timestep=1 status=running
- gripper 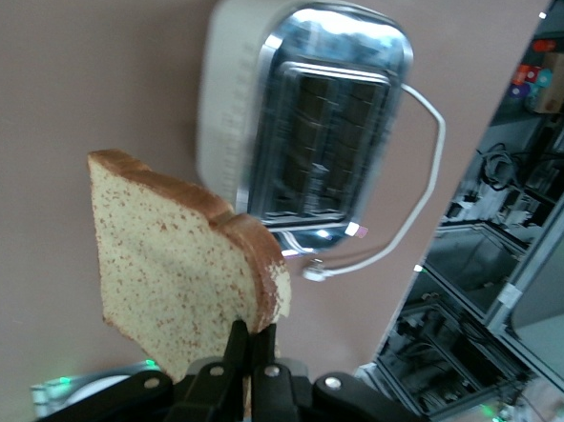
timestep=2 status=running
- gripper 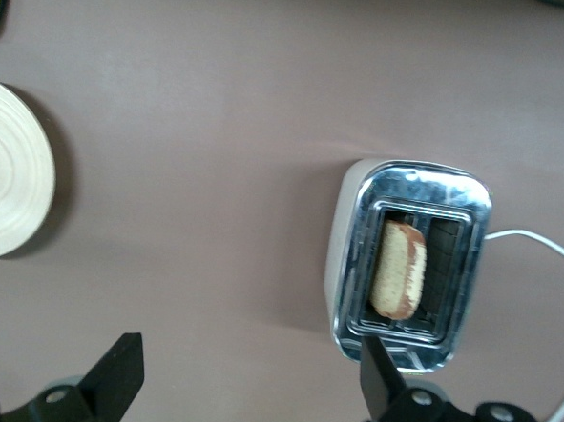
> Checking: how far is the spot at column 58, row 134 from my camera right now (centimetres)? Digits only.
60.1
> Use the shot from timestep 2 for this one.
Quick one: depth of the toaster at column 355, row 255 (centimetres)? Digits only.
42.8
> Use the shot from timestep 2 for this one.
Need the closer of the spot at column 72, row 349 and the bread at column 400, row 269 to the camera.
bread at column 400, row 269
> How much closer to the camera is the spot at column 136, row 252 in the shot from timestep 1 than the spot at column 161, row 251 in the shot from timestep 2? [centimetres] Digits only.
43.7
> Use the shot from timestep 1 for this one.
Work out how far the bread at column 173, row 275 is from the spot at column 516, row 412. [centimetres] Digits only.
237.0
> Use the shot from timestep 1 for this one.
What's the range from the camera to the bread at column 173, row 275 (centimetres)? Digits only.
17.4
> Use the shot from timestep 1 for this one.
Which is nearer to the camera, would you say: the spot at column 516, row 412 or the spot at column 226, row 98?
spot at column 226, row 98
